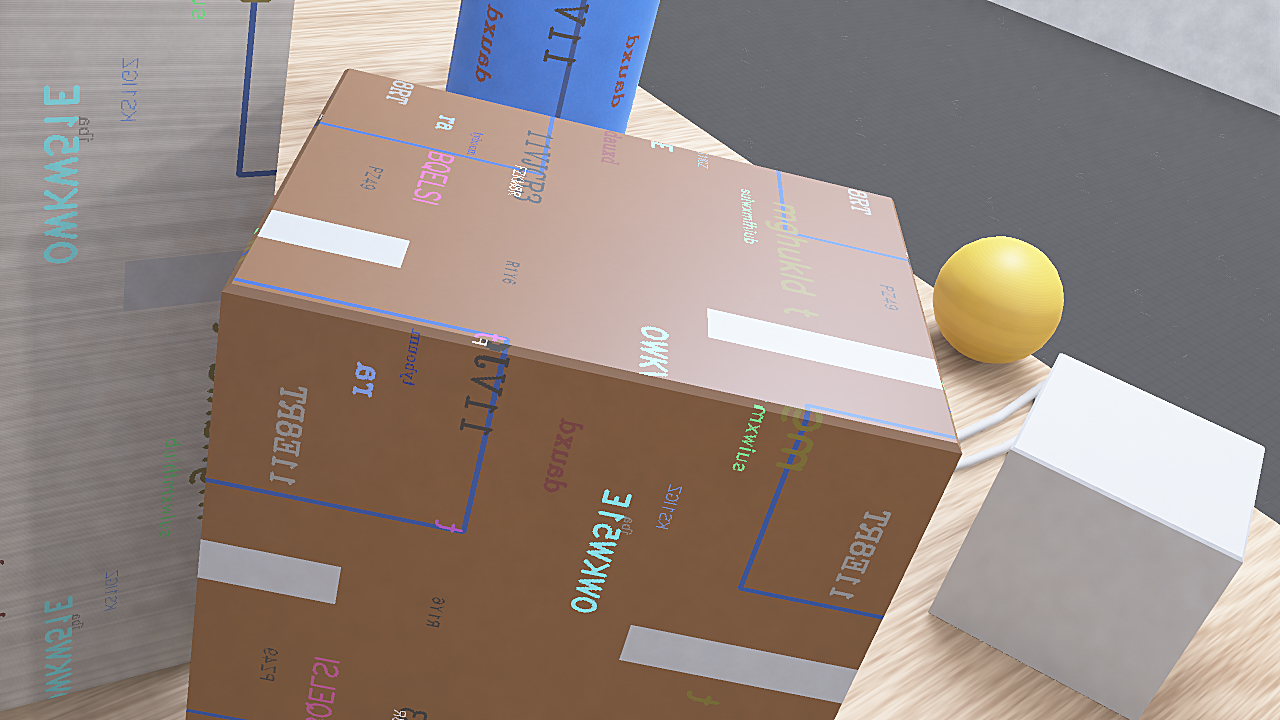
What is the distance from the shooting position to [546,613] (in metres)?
0.176

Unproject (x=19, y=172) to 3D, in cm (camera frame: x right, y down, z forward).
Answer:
(-8.7, -2.6, 19.0)

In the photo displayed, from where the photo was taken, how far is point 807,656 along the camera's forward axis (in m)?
0.179

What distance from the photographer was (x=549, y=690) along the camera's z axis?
0.184m

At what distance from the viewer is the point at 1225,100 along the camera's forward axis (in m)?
3.121

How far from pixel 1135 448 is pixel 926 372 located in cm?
16.8

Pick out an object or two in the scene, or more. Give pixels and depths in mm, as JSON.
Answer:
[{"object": "ball", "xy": [998, 300], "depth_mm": 417}]

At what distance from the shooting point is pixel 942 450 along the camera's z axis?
159 millimetres

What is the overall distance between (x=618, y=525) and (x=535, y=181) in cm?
5.1

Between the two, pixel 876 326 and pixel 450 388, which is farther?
pixel 876 326

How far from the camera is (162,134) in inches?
7.79

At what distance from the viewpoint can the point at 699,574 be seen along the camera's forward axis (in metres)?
0.171

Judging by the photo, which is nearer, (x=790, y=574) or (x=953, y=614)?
(x=790, y=574)

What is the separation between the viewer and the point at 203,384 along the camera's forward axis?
0.229 metres

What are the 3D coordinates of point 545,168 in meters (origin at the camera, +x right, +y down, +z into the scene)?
(-0.013, -0.027, 0.192)

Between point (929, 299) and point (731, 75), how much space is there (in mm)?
2091

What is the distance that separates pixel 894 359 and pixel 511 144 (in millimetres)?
64
